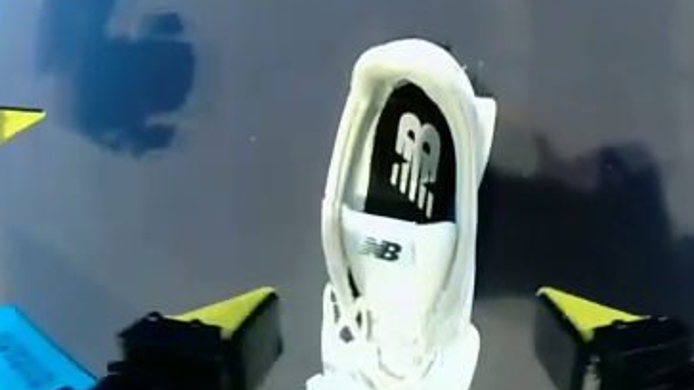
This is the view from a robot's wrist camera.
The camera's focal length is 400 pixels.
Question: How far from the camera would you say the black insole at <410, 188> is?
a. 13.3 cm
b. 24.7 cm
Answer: b

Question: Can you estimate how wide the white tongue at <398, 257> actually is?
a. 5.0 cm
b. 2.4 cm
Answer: a

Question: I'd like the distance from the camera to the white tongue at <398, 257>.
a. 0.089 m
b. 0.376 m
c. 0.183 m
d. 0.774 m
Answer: c

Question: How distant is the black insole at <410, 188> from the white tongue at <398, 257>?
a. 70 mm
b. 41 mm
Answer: a

